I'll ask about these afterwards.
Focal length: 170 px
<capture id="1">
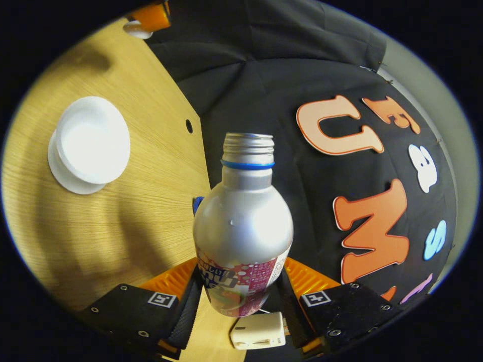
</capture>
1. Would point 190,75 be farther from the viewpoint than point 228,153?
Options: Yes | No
Yes
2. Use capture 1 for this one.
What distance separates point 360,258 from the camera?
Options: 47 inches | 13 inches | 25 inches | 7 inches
13 inches
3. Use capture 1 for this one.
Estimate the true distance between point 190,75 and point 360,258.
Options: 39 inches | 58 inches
39 inches
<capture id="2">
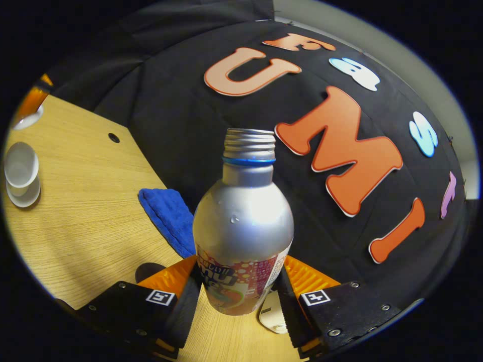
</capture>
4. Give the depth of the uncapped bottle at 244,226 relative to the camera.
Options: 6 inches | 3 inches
3 inches
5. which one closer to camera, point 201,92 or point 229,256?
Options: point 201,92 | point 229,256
point 229,256
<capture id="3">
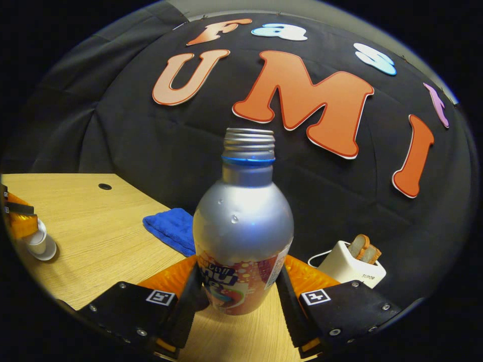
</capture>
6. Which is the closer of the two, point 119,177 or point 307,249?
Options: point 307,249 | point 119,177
point 307,249
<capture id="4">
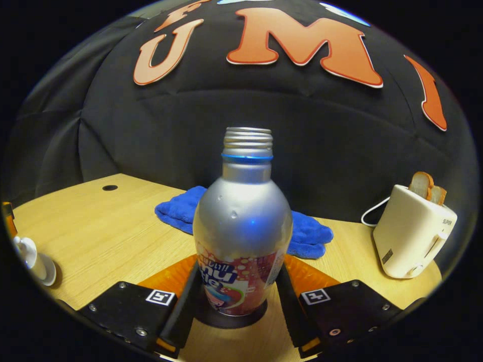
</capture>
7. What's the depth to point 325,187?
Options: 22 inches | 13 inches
13 inches
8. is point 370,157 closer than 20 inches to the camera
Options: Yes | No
Yes
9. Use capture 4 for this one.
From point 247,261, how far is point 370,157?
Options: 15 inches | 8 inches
15 inches
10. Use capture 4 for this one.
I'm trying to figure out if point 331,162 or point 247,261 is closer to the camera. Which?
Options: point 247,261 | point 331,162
point 247,261
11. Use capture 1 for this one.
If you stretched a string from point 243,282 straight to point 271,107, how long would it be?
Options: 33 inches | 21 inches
21 inches
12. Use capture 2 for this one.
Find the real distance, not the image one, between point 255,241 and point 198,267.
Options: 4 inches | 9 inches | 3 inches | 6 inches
3 inches
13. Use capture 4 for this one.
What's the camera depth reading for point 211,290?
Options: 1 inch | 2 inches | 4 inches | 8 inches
4 inches
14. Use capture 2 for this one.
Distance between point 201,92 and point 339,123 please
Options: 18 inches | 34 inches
18 inches
